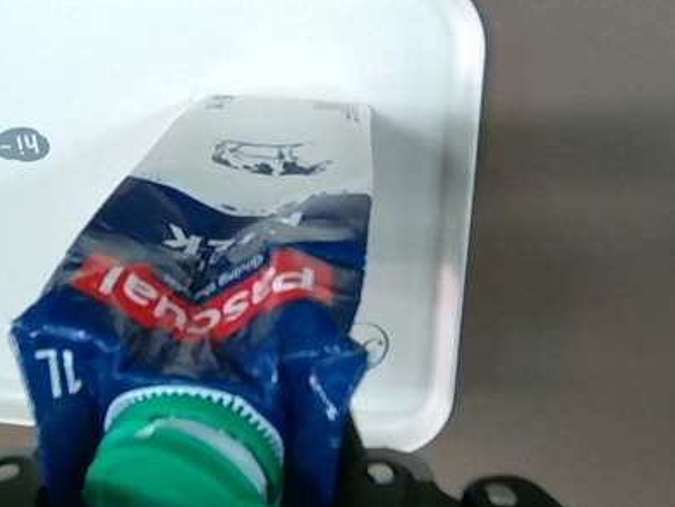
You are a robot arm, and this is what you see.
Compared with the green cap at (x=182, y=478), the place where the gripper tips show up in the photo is higher.
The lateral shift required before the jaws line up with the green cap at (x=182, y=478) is 1mm to the left.
